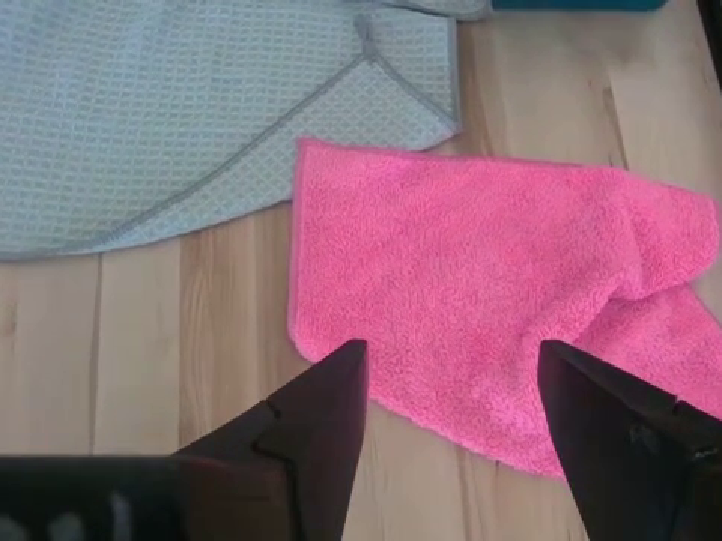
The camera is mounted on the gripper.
How far into the scene is the fluffy pink towel at (482, 301), counting from the camera? Answer in a sentence. Answer: The fluffy pink towel at (482, 301) sits about 12 inches away.
how far is it the point at (100, 123) to the fluffy pink towel at (482, 301)
Answer in a sentence. Answer: I get 10 inches.
Next: the point at (521, 398) or the point at (100, 123), which is closer to the camera? Tell me briefly. Answer: The point at (521, 398).
Judging from the image, how far is the point at (175, 233) from the point at (521, 398)? Answer in a sentence. Answer: That's roughly 9 inches.
